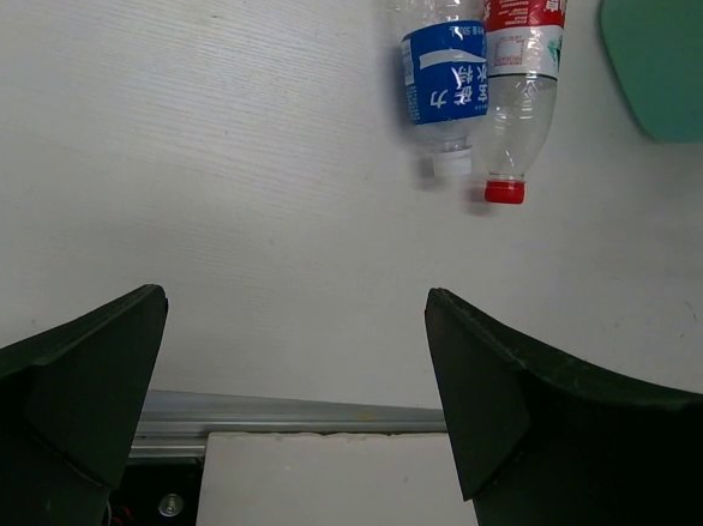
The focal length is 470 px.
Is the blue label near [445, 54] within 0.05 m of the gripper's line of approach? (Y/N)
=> N
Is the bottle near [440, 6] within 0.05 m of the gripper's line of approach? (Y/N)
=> N
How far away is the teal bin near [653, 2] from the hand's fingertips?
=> 42.6 cm, roughly.
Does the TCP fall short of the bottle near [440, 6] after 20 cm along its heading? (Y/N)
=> Y
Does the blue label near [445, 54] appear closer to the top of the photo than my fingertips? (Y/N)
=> Y.
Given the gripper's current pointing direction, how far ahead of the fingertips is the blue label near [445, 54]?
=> 24.1 cm more.
